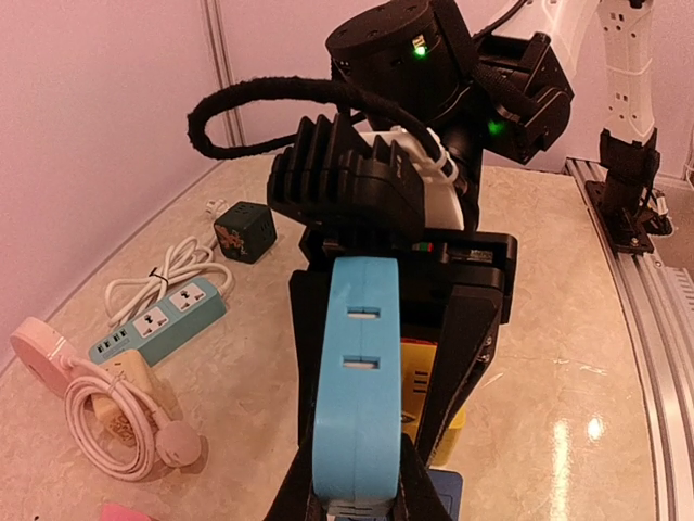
Prompt: Sweeping right in the camera image, does the gripper travel away from or toward the teal power strip?
Response: away from

Prompt: If this photo were printed and then turned round through a half circle, which side would the teal power strip be on, right or left?
Response: right

